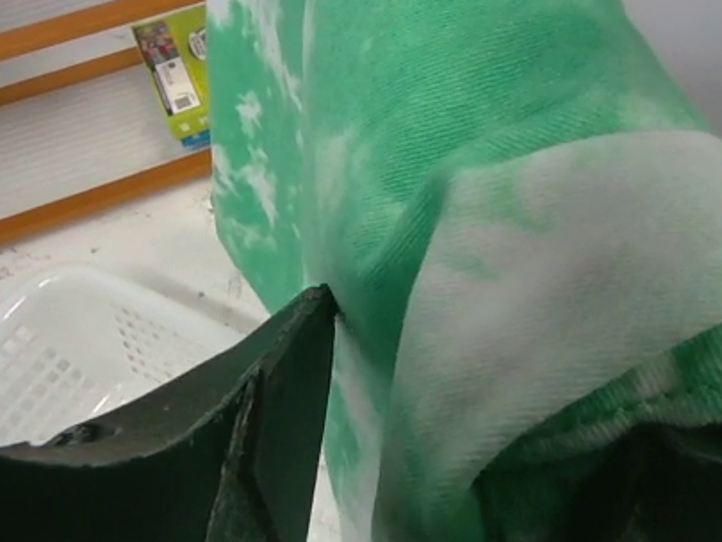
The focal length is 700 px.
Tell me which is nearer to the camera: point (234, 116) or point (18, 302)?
point (234, 116)

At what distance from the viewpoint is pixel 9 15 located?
0.547 meters

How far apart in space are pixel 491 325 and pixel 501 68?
0.044 m

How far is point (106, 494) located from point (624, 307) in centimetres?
6.3

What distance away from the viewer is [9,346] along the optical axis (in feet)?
1.518

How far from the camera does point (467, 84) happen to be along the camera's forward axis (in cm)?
11.5

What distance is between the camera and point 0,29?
0.538 m

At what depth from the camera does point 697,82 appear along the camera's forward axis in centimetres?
60.9

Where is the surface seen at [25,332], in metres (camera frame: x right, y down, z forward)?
(-0.209, 0.038, 0.468)

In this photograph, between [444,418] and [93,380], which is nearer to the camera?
[444,418]

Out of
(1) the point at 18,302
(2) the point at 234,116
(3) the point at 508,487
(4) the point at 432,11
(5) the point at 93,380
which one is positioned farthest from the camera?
(5) the point at 93,380

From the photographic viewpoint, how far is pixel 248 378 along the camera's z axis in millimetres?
98

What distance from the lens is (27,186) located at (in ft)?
2.133

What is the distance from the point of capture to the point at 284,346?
0.363ft

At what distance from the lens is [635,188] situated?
3.73 inches

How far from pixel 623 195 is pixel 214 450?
63mm

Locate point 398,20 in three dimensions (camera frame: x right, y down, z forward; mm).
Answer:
(7, -46, 125)

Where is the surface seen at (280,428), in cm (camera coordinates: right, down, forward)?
(-1.1, 2.3, 10.5)

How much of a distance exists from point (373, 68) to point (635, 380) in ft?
0.237

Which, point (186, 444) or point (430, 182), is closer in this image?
point (186, 444)

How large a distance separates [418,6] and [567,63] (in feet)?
0.098

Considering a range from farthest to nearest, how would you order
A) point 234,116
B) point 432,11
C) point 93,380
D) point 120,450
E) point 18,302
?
point 93,380 → point 18,302 → point 234,116 → point 432,11 → point 120,450

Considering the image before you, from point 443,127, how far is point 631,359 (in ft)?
0.168
